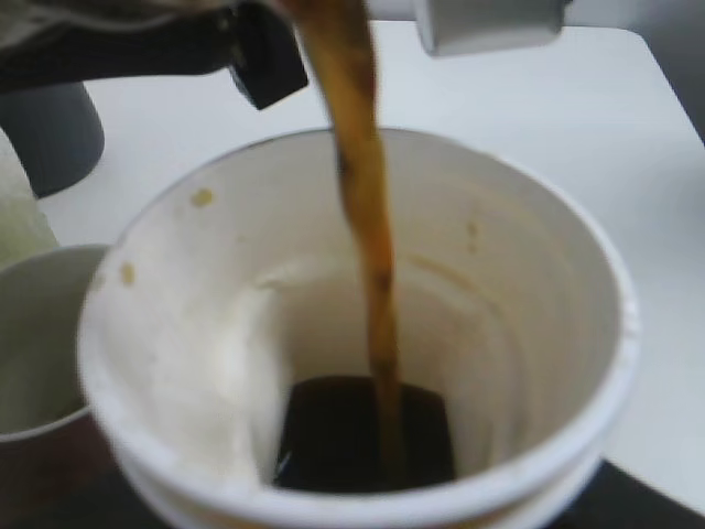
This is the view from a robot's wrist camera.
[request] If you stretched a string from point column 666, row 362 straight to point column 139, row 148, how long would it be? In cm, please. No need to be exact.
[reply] ~36 centimeters
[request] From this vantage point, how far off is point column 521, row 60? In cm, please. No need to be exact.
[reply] ~50 centimeters
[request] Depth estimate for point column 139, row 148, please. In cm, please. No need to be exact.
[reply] ~40 centimeters
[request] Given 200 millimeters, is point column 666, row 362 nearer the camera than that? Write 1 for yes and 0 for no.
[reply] 0
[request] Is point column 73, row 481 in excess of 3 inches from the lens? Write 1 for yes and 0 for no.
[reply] 1
